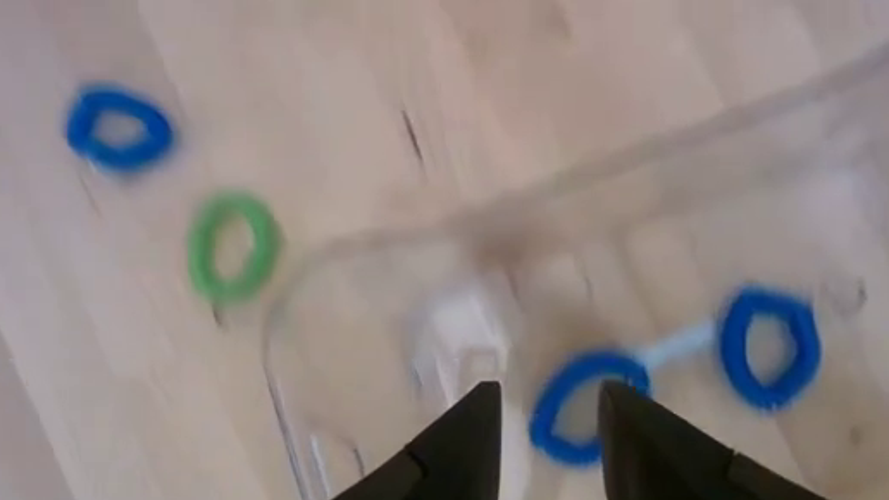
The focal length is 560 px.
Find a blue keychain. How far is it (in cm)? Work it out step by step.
Location: (124, 157)
Opposite edges: (102, 166), (137, 96)
Size in pixels = √((137 - 102)² + (166 - 96)²) = 78 px
Real size ≈ 4.0 cm
Depth = focal length × real size / size in pixels = 560 × 4.0 / 78 = 28.7 cm
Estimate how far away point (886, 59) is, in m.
0.25
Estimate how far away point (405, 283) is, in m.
0.27
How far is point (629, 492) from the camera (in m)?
0.09
